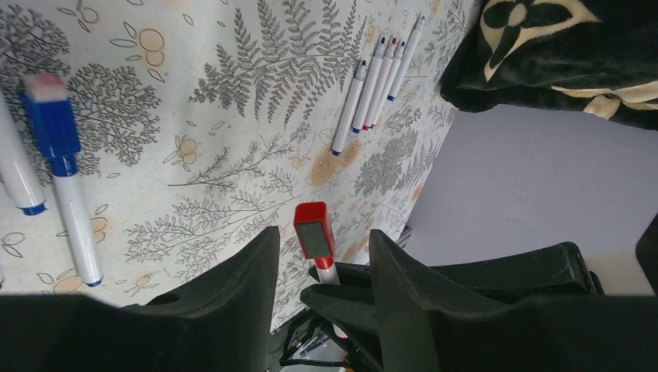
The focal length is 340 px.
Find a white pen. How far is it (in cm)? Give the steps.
Pixel: (357, 83)
Edges: (334, 155), (364, 60)
Span in pixels = sqrt((364 - 334)**2 + (155 - 60)**2) = 100 px
Physical span ~ 8.7 cm
Depth = focal length * physical span / span in pixels = 340 * 8.7 / 100 = 29.6 cm
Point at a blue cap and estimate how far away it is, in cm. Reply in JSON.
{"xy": [51, 114], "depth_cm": 12.2}
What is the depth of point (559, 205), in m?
0.590
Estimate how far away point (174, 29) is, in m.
0.153
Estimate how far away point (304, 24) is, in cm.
21.4
